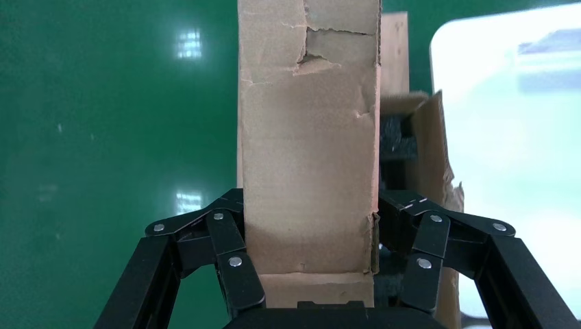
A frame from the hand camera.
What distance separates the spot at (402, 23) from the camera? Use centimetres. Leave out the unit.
61
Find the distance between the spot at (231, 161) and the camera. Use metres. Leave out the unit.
0.65
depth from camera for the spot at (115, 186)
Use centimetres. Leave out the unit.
70
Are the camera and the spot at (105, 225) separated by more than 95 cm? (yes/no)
No
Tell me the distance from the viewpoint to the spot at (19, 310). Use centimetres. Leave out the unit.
73
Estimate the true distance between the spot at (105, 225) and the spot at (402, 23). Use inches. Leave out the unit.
32
